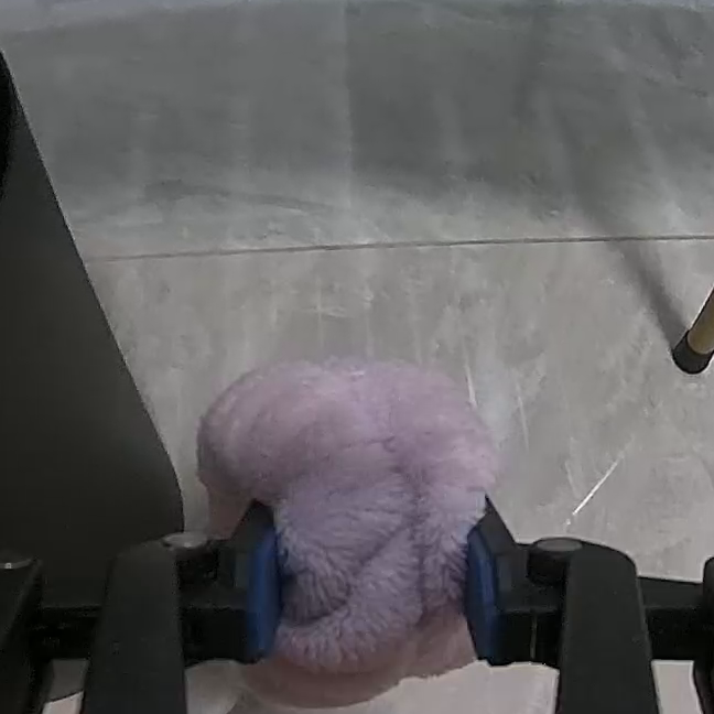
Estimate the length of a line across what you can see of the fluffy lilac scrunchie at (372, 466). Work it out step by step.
Actual span ≈ 5.8 cm
Opposite edges: (347, 363), (347, 704)
Span in the image = 704 - 363 = 341 px
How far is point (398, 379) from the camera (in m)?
0.137
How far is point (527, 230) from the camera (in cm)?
53.1
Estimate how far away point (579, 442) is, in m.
0.453
